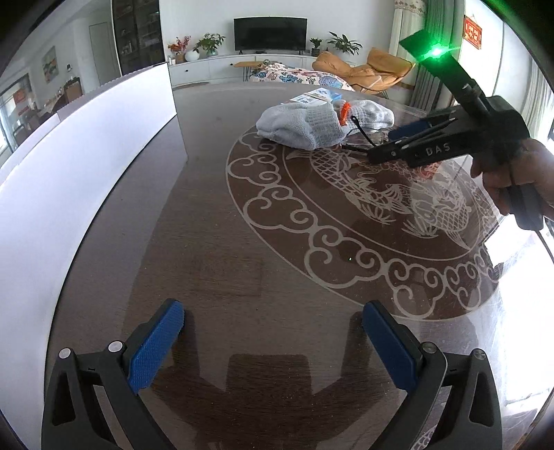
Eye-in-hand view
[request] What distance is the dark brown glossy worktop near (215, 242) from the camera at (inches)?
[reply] 5.6
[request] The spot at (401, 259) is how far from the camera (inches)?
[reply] 5.3
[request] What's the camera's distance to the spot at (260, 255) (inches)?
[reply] 5.4
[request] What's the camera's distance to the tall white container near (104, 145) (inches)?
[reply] 5.9
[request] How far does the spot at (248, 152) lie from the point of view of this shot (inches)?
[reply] 8.2
